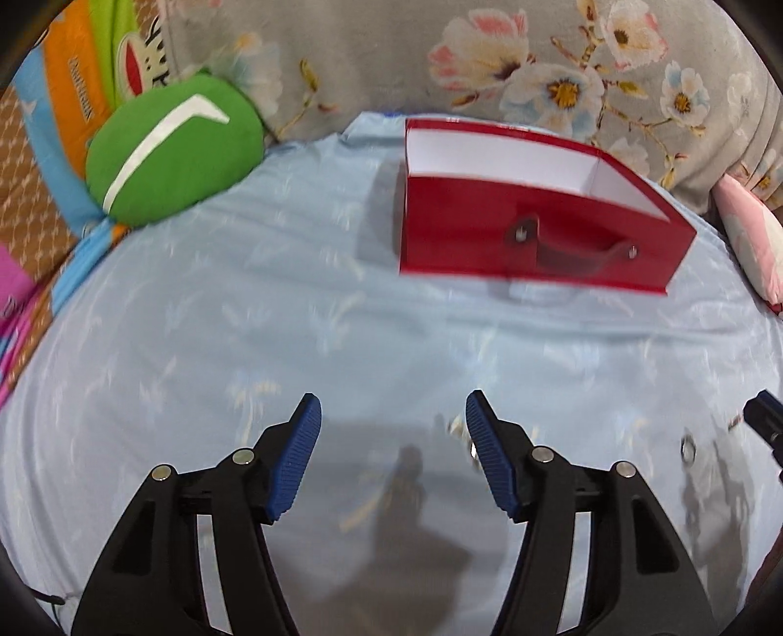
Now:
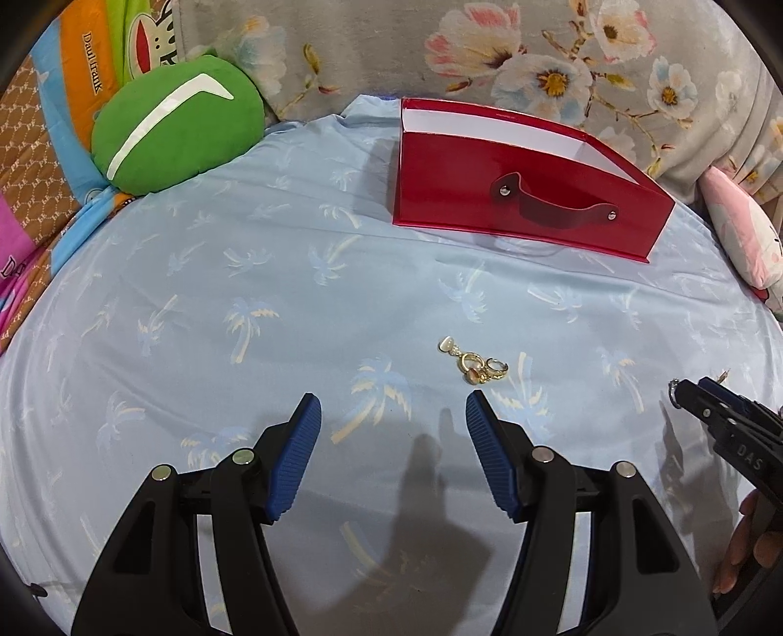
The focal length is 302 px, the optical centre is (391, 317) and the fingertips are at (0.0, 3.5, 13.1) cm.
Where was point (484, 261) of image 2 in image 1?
[498, 323]
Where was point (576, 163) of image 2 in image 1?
[598, 200]
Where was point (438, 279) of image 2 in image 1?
[448, 345]
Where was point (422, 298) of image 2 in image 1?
[431, 370]
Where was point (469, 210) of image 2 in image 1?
[481, 252]
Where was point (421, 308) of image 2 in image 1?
[431, 382]
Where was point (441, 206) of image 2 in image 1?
[451, 249]
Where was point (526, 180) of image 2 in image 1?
[544, 223]
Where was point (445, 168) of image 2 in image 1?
[456, 210]
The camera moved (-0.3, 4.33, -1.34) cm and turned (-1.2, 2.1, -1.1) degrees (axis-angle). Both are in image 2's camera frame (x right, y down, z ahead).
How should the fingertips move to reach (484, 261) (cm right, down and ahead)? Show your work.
In image 1: (498, 323)
Lens distortion: small
Without the rotation = (498, 323) rotated by (1.2, -2.1, 1.1) degrees = (486, 319)
Disparity in y = 319 − 261 = 58 px
Pixels from centre = 319 − 317 = 2 px
Depth = (focal length × move down − pixels from centre × move ahead) / disparity = (302 × 4.33 − 2 × (-1.34)) / 58 = (1307.66 − (-2.68)) / 58 = 1310.34 / 58 = 22.6 cm
Right of the camera ≈ 7.3 cm
Down from the camera ≈ -4.4 cm
Offset = (right, down, depth) − fingertips = (7.3, -4.4, 22.6) − (0.0, 3.5, 13.1) = (7.3, -7.9, 9.5) cm
Between the fingers? no
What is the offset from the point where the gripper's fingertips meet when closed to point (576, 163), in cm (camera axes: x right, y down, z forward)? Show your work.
In image 1: (598, 200)
Lens distortion: too large to triangulate
Depth ≈ 20.8 cm
Right of the camera ≈ 16.7 cm
Down from the camera ≈ -14.0 cm
Offset = (right, down, depth) − fingertips = (16.7, -14.0, 20.8) − (0.0, 3.5, 13.1) = (16.7, -17.5, 7.7) cm
Between the fingers? no
